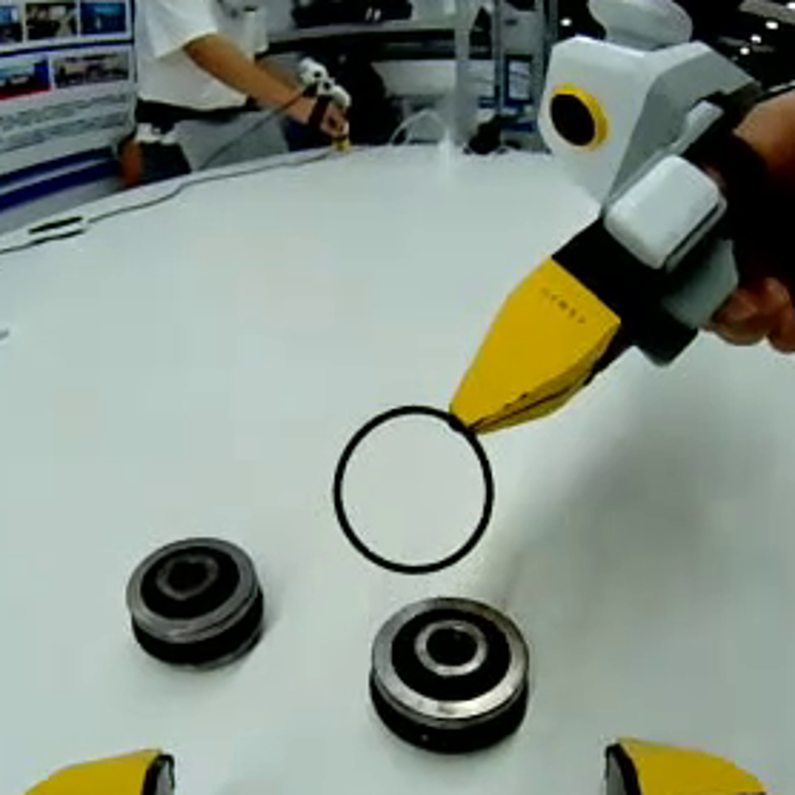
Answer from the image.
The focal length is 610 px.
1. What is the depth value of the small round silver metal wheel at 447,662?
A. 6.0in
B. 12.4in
A
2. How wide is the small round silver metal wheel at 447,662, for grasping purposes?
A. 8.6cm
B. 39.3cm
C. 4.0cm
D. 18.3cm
C
